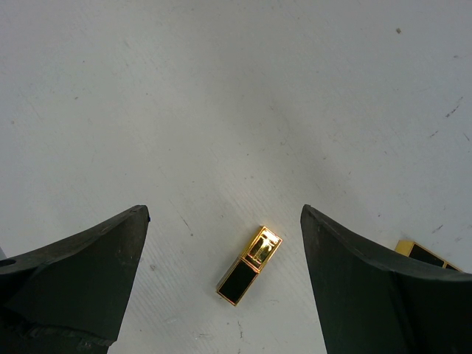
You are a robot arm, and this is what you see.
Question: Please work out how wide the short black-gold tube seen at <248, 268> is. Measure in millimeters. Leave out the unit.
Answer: 22

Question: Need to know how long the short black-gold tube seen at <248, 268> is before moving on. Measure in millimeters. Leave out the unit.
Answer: 73

